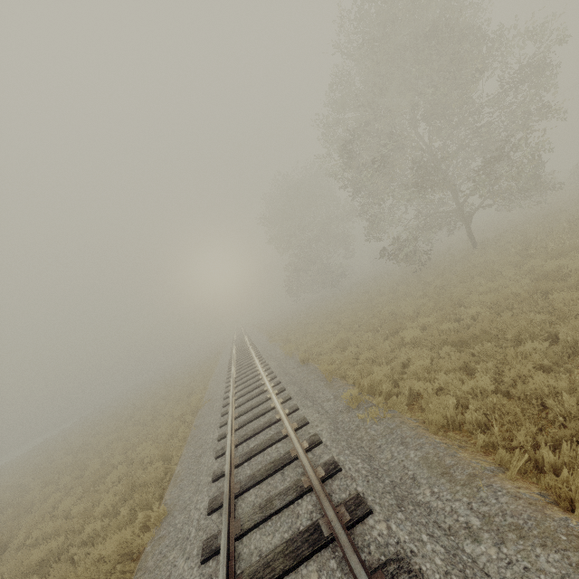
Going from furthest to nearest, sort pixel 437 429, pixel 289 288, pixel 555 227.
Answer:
pixel 289 288, pixel 555 227, pixel 437 429

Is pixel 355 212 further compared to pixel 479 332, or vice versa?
pixel 355 212

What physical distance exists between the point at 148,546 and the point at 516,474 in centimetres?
659

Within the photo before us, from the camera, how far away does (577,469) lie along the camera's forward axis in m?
3.21

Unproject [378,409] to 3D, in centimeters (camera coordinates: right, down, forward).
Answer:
(198, 267, 644)

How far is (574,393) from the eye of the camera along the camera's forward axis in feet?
15.1

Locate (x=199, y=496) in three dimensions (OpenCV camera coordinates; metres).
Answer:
(-1.94, 4.46, 6.25)

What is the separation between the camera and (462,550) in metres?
3.00

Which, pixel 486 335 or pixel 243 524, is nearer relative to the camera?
pixel 243 524

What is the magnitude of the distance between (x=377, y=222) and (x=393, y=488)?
834 inches

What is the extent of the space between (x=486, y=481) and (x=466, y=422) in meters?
1.70

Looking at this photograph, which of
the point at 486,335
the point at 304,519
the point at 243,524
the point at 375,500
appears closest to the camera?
the point at 375,500

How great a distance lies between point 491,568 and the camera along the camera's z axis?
2.75 meters

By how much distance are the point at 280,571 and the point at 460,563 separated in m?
2.07

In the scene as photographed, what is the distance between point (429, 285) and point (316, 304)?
1960cm

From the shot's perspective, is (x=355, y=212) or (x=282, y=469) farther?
(x=355, y=212)

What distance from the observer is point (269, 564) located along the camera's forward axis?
369cm

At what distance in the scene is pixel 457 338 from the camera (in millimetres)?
8656

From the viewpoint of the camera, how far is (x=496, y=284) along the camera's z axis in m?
10.7

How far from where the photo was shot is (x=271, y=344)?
2291 cm

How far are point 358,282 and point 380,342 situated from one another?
25.6 metres

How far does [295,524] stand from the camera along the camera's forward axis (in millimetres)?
4199

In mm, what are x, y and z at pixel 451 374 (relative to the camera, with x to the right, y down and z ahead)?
(3688, 1941, 6574)
